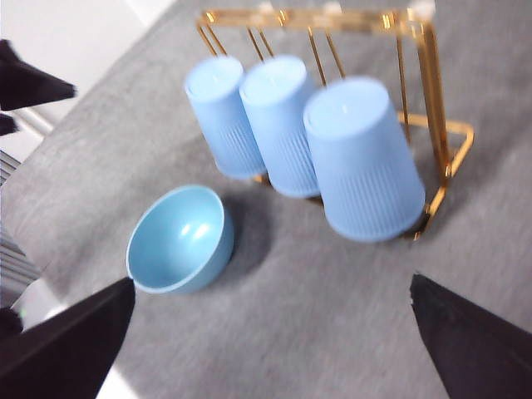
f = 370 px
Was the camera aimed too far left to have the cup centred? Yes.
In a horizontally flipped, selfie-style version of this photo, is the cup on the left or right? Left.
